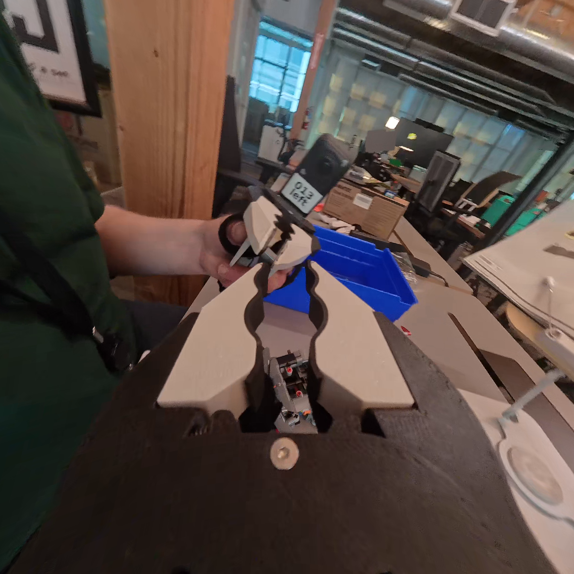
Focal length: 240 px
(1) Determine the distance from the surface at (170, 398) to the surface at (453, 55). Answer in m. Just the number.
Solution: 6.850
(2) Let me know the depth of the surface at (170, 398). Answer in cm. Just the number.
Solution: 6.3
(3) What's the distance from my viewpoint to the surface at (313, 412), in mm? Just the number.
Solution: 290
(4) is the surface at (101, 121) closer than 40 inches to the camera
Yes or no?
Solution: no
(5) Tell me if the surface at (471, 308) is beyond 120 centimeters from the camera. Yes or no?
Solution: no
